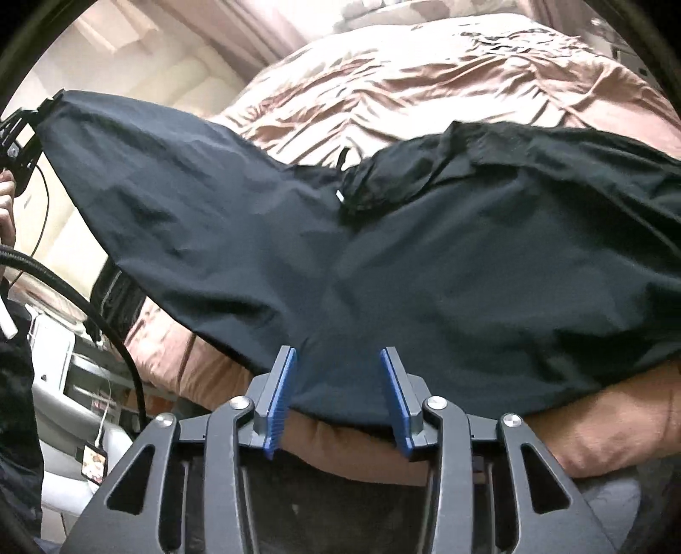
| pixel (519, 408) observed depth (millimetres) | 114 |
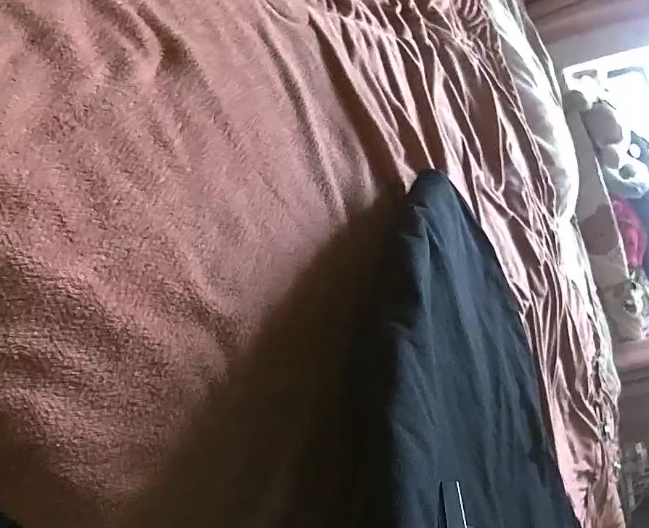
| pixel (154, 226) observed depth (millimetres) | 143 |
